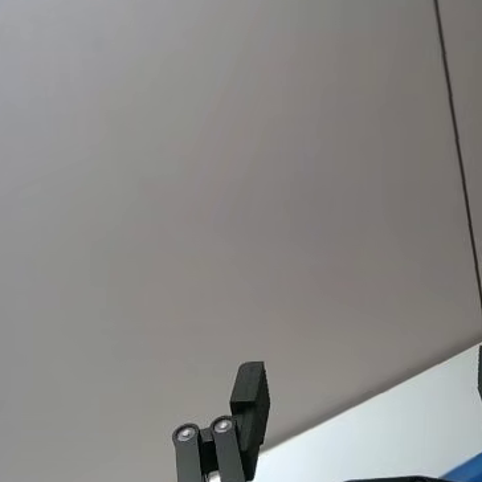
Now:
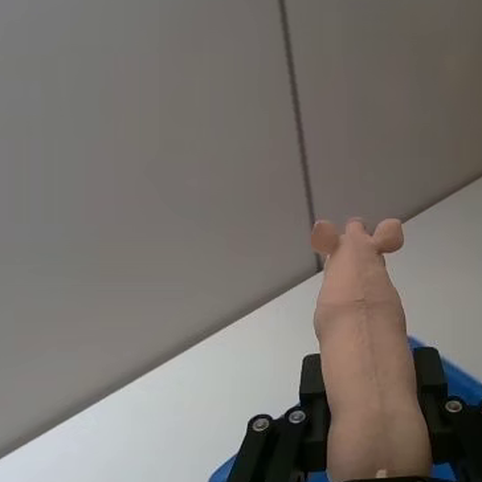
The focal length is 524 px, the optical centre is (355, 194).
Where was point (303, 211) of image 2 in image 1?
[474, 279]
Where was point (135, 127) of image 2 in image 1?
[331, 209]
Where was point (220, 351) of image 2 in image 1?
[395, 404]
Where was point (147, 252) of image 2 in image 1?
[337, 312]
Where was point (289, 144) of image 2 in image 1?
[460, 219]
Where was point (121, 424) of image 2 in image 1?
[312, 458]
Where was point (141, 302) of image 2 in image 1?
[331, 354]
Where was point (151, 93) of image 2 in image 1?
[344, 181]
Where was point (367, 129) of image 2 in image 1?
out of view
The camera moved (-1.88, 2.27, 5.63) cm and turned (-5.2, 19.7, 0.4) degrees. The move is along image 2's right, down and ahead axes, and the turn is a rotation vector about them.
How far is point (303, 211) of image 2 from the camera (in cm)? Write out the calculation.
In image 1: (474, 279)
Lens distortion: small
Without the rotation = (474, 279) rotated by (5.2, -19.7, -0.4) degrees = (292, 229)
Disparity in y = 229 − 211 = 18 px
Pixels from centre = 229 − 194 = 35 px
Depth = (focal length × move down − pixels from centre × move ahead) / disparity = (524 × 2.27 − 35 × 5.63) / 18 = (1189.48 − 197.05) / 18 = 992.43 / 18 = 55.1 cm
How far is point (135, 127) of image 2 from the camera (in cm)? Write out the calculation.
In image 1: (331, 209)
Lens distortion: small
Without the rotation = (331, 209) rotated by (5.2, -19.7, -0.4) degrees = (139, 161)
Disparity in y = 161 − 127 = 34 px
Pixels from centre = 161 − 194 = -33 px
Depth = (focal length × move down − pixels from centre × move ahead) / disparity = (524 × 2.27 − (-33) × 5.63) / 34 = (1189.48 − (-185.79)) / 34 = 1375.27 / 34 = 40.4 cm
